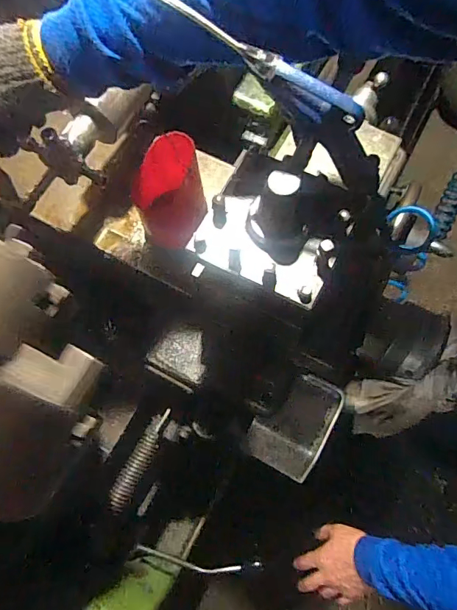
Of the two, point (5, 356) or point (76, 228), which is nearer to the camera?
point (5, 356)

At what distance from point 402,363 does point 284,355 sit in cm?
16.2

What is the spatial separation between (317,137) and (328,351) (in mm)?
317

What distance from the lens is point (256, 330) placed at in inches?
25.04

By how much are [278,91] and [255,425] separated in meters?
0.426

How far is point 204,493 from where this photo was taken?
991 millimetres

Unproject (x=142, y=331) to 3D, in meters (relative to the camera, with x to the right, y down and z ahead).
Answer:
(-0.155, 0.050, 0.774)

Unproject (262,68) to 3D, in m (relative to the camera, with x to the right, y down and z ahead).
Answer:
(0.025, -0.175, 0.331)

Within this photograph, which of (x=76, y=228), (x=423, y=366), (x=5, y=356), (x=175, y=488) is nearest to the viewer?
(x=5, y=356)

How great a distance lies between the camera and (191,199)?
54.3 cm

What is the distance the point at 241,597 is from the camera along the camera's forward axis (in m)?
1.292

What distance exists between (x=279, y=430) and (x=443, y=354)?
0.243 m

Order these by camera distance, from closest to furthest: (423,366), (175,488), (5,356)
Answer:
(5,356), (423,366), (175,488)

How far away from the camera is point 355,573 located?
646 millimetres

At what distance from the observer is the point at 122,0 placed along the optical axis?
0.337 meters

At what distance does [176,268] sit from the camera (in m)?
0.604

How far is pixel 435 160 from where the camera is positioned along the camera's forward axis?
186.7 cm

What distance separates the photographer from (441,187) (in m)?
1.876

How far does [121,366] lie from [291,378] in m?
0.329

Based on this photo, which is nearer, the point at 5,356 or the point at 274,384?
the point at 5,356

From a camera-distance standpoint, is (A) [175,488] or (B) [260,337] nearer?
(B) [260,337]

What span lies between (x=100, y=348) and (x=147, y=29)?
1.733 ft

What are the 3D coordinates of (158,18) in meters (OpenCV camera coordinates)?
(-0.053, -0.217, 0.343)
